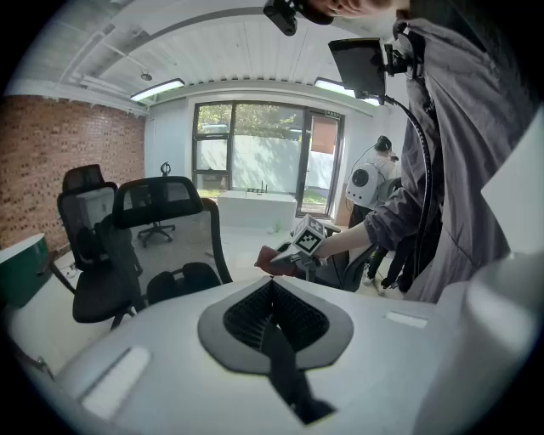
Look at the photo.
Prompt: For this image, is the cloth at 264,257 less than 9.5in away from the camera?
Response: no

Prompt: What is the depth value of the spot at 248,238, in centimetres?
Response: 206.0cm

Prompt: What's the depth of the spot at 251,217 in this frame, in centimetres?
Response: 233.9cm

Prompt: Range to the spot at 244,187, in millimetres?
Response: 2946mm

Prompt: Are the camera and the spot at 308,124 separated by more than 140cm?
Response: yes

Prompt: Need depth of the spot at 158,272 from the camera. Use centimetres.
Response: 37.8cm

